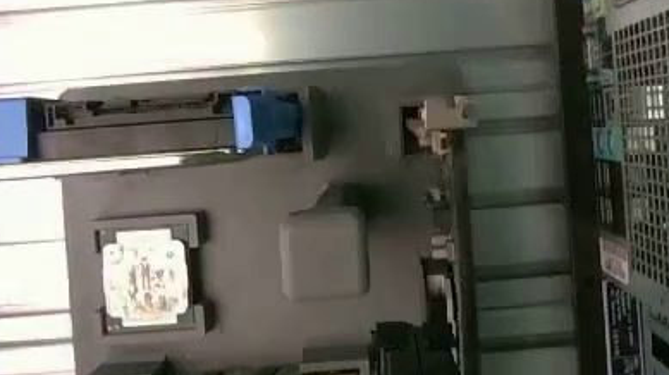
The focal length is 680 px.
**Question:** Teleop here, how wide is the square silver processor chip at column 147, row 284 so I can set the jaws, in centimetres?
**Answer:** 4.3 cm

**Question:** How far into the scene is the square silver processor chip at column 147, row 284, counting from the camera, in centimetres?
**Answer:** 34.6 cm

